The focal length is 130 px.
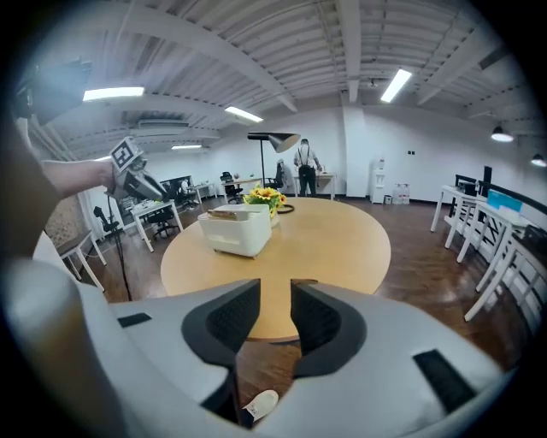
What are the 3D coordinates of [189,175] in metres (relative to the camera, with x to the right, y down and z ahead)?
(-3.805, -1.856, 5.000)

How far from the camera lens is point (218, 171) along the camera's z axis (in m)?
5.089

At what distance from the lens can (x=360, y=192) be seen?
121.68 inches

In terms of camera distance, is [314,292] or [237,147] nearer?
[314,292]

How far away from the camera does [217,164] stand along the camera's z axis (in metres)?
5.008

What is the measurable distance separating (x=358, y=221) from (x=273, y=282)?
40.5cm

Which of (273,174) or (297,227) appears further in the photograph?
(273,174)

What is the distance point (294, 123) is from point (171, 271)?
4255 millimetres

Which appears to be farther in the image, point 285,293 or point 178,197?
point 178,197

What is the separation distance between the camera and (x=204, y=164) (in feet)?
17.508

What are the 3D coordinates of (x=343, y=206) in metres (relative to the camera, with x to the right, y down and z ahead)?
(0.365, -0.057, 0.638)

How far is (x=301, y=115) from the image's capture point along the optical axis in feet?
10.222

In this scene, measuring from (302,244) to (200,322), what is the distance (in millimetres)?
347

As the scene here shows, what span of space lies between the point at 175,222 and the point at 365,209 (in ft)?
15.362

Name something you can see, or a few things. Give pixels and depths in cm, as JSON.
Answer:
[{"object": "box", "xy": [236, 228], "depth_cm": 29.0}]

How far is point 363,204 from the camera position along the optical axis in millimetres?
2798

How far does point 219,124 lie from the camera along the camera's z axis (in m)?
3.844

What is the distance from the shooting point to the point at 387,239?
0.316 metres
